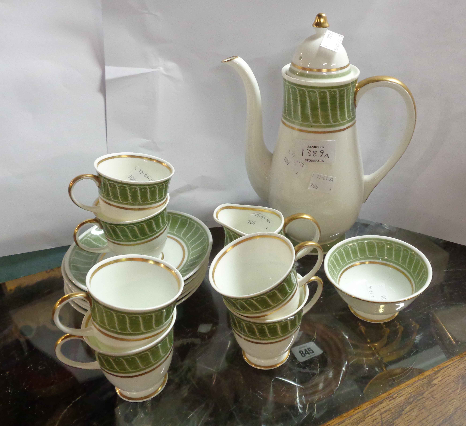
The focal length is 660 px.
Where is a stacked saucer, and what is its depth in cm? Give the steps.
Location: (174, 252)
Opposite edges: (61, 270), (211, 245)
Size in the image = √((211 − 61)² + (270 − 245)²) = 152 px
Real size ≈ 13.1 cm
Distance = focal length × real size / size in the image = 660 × 13.1 / 152 = 56.9 cm
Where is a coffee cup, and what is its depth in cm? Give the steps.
Location: (126, 298)
Opposite edges: (55, 322), (181, 279)
Size in the image = √((181 − 55)² + (322 − 279)²) = 133 px
Real size ≈ 9.6 cm
Distance = focal length × real size / size in the image = 660 × 9.6 / 133 = 47.6 cm
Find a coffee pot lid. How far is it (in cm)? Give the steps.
Location: (318, 56)
Opposite edges: (309, 77), (326, 16)
Size in the image = √((326 − 309)² + (77 − 16)²) = 63 px
Real size ≈ 5.1 cm
Distance = focal length × real size / size in the image = 660 × 5.1 / 63 = 53.4 cm
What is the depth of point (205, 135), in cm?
62.4
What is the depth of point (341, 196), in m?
0.564
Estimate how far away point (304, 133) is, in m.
0.543
